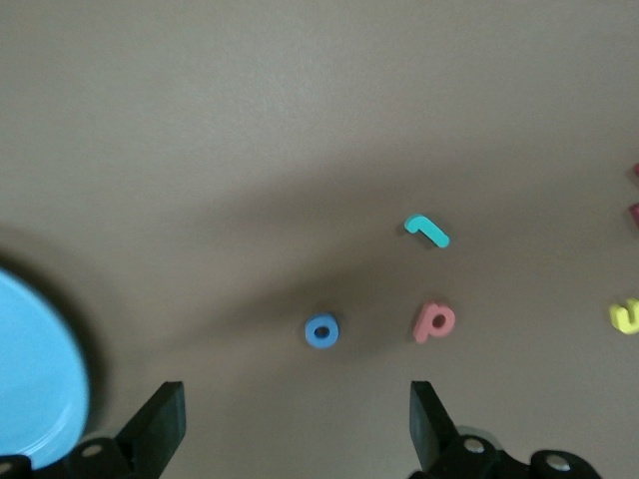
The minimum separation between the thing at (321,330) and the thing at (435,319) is 5.8 centimetres.
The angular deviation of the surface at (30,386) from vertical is 87°.
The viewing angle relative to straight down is 14°.
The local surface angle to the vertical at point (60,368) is 67°.
